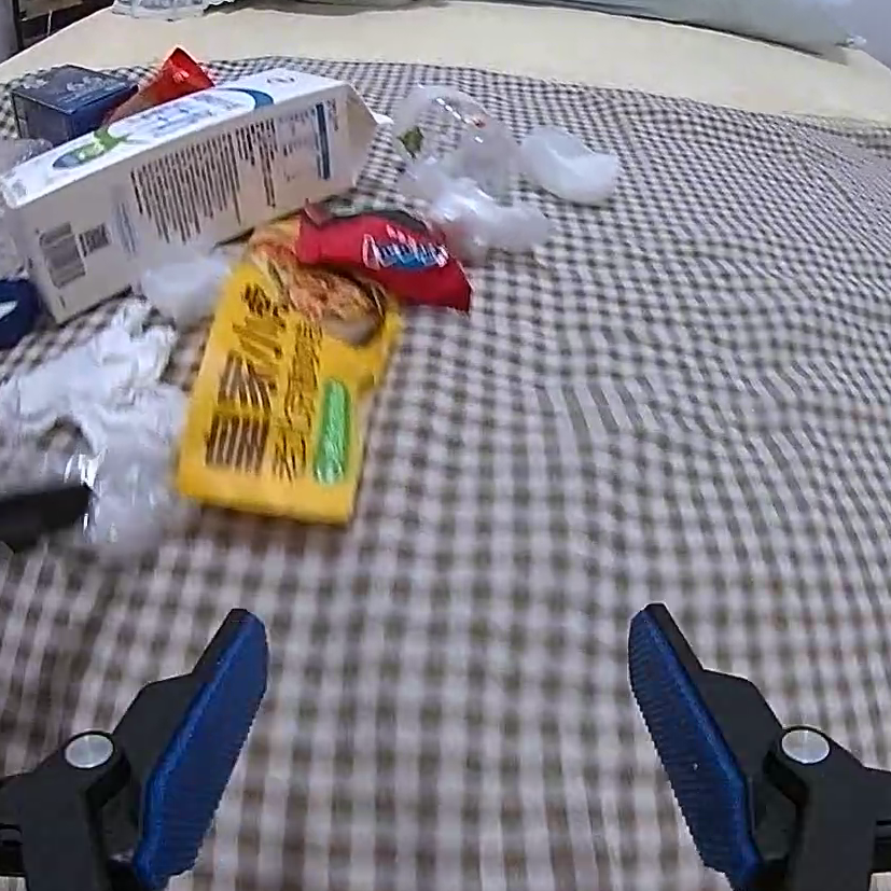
> Which is closer to where the photo was taken from, the yellow snack wrapper or the dark blue box? Tell me briefly.
It's the yellow snack wrapper.
> width check, the yellow snack wrapper vs 0.04 m: is it wider
Reply YES or NO.
YES
